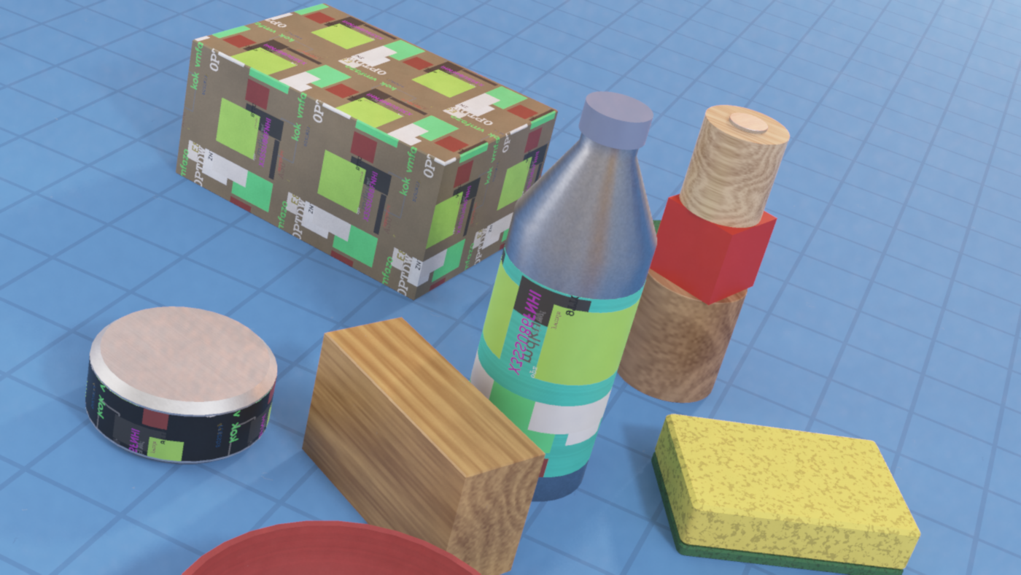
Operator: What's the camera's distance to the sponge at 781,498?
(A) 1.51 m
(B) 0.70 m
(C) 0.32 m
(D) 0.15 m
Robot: B
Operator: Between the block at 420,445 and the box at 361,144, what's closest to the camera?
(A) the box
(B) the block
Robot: B
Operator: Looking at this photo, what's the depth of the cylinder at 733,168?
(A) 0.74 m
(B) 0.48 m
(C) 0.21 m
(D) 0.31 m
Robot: A
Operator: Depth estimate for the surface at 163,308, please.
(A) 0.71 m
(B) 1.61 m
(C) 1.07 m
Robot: A
